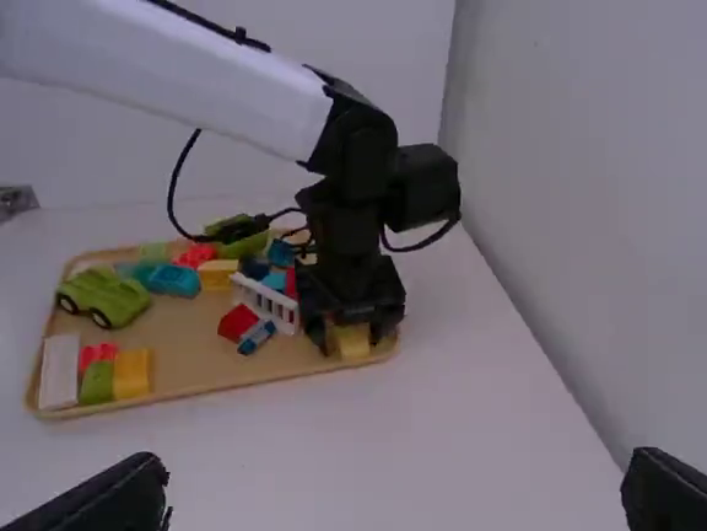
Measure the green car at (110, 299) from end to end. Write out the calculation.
Physical size ≈ 9.3 cm
Opposite edges: (66, 280), (140, 313)
Size in the image = √((140 - 66)² + (313 - 280)²) = 81 px
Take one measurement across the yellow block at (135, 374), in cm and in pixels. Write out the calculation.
Physical size ≈ 3.4 cm
Opposite edges: (113, 374), (149, 374)
Size in the image = 149 - 113 = 36 px
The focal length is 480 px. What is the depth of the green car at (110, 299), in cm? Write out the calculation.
Depth = focal length · physical size / size in the image = 480 · 9.3 / 81 = 55.1 cm
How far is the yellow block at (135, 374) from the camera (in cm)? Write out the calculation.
Depth = focal length · physical size / size in the image = 480 · 3.4 / 36 = 45.3 cm
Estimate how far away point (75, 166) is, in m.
0.69
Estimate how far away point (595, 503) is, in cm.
43.7
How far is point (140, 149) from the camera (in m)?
0.70
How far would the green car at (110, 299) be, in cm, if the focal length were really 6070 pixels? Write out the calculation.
Depth = focal length · physical size / size in the image = 6070 · 9.3 / 81 = 696.9 cm
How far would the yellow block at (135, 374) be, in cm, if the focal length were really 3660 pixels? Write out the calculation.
Depth = focal length · physical size / size in the image = 3660 · 3.4 / 36 = 345.7 cm
